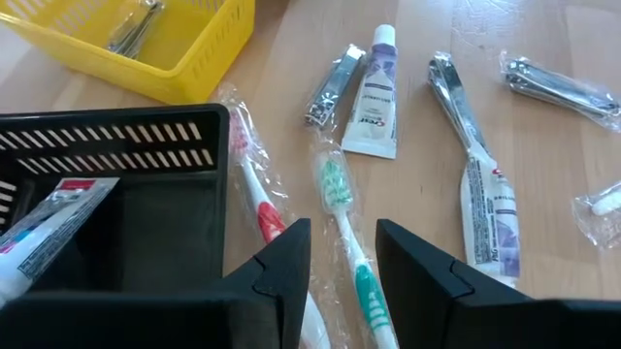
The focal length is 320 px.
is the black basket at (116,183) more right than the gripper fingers no
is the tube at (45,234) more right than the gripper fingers no
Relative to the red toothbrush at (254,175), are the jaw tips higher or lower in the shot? lower
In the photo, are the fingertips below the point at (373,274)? no
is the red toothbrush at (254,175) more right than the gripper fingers no
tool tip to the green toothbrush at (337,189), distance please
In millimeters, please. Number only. 77
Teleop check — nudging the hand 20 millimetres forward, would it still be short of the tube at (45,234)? yes
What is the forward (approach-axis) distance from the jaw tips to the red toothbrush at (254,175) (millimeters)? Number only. 92
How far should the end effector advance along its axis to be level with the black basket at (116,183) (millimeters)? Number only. 89
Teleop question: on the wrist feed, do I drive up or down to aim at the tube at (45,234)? down
